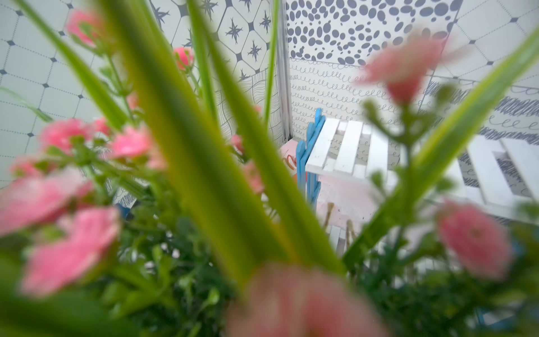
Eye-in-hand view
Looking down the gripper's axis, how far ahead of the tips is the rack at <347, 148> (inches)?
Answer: Around 5.8 in to go.
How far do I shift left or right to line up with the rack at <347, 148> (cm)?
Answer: It's 9.4 cm right.
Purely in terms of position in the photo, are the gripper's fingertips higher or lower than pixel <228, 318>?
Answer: The gripper's fingertips are higher in the photo.
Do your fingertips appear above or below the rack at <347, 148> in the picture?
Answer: The fingertips appear below the rack at <347, 148> in the picture.
